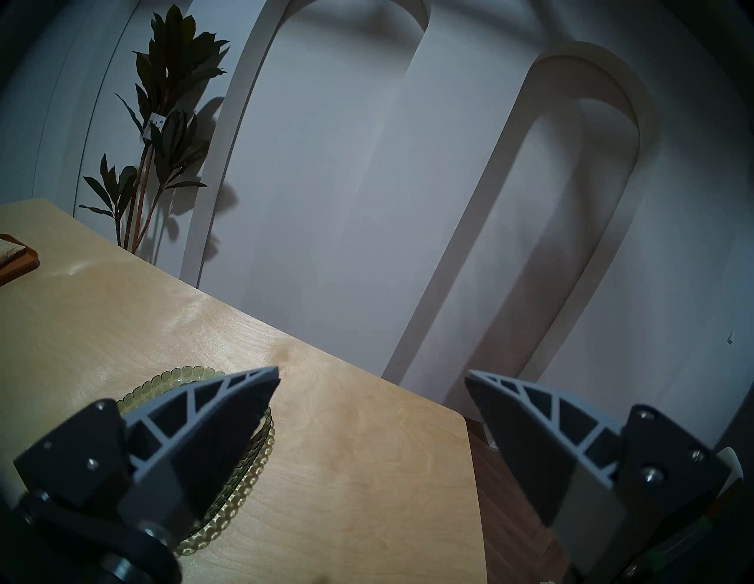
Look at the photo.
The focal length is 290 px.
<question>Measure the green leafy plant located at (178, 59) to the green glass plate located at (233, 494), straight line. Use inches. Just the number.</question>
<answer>64.0</answer>
